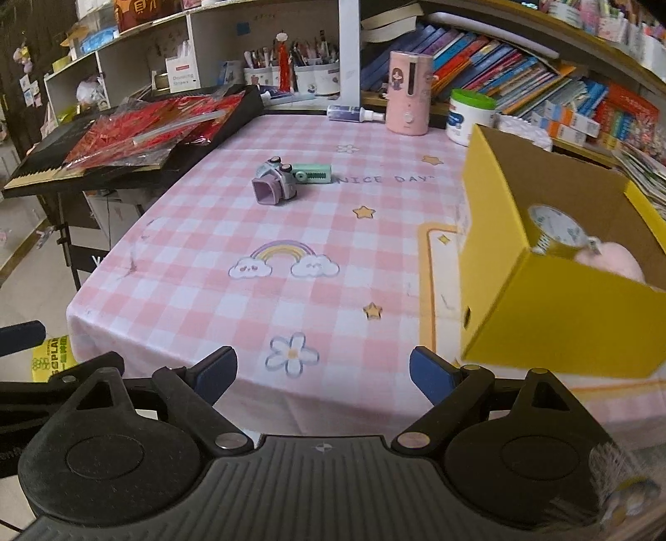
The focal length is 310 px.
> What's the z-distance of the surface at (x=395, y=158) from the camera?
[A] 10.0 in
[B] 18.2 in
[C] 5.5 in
B
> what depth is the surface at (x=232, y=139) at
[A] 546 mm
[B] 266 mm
A
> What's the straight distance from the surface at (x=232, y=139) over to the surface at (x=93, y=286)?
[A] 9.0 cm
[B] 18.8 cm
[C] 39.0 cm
C
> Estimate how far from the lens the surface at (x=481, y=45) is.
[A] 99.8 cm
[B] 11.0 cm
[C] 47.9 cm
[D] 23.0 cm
C
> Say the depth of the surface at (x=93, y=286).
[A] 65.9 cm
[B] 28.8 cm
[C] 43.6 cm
B
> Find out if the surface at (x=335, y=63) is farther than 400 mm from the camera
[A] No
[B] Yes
B
